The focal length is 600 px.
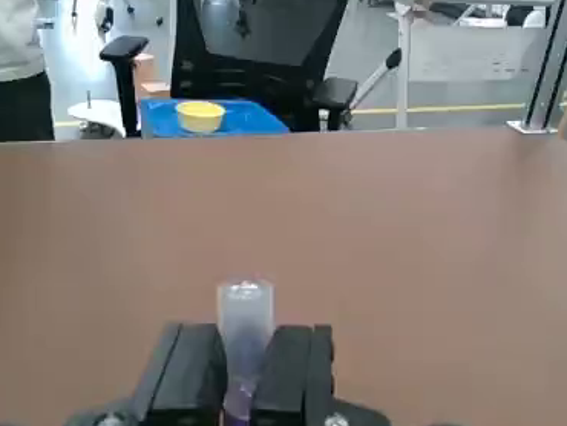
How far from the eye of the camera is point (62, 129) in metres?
2.56

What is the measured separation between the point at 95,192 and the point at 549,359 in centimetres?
49.2

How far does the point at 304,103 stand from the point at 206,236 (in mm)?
1065

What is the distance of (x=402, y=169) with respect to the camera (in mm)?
805

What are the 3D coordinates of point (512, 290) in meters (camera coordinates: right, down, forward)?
(0.222, 0.074, 0.582)

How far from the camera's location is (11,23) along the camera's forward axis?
996 millimetres

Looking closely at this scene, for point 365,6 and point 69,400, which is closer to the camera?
point 69,400

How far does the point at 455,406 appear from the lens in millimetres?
447

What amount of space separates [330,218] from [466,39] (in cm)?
229.3

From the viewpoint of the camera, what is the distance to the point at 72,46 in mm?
3658

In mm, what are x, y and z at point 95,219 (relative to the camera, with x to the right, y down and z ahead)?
(-199, 7, 629)

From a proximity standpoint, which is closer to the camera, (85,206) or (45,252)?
(45,252)

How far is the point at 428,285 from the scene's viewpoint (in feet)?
1.90

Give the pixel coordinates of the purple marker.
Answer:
[245, 316]

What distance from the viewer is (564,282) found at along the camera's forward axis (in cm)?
60.0

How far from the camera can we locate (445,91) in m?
3.61

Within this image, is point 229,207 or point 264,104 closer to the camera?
point 229,207

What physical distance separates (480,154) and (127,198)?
517 mm
